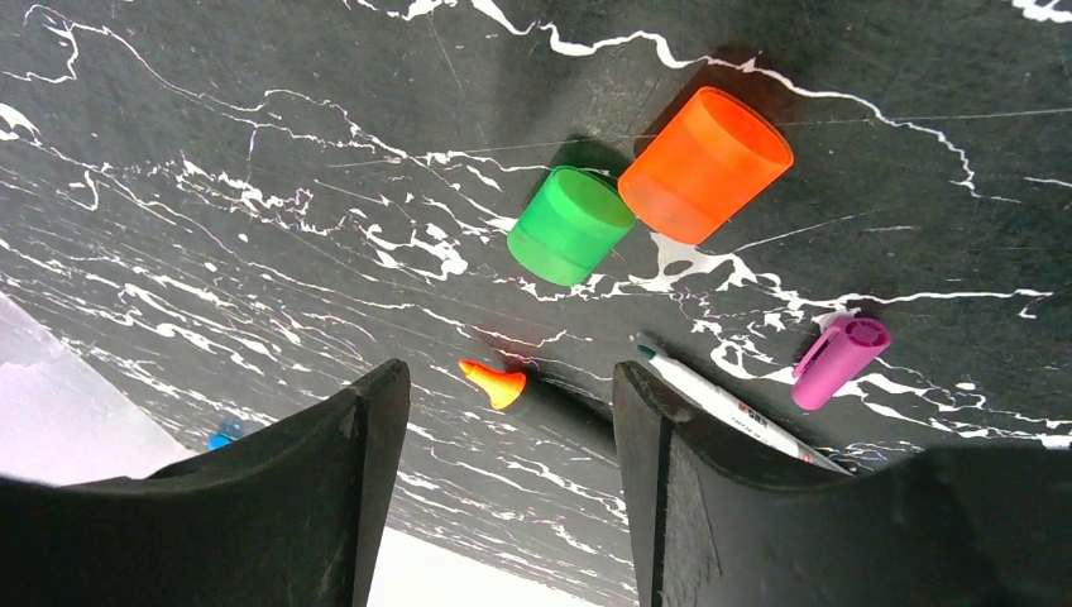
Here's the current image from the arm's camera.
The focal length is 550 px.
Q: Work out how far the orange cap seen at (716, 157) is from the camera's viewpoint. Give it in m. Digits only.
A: 0.115
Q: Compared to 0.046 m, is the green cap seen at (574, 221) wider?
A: no
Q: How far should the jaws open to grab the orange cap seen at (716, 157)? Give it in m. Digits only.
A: 0.033
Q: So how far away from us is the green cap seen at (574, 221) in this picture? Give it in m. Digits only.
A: 0.144
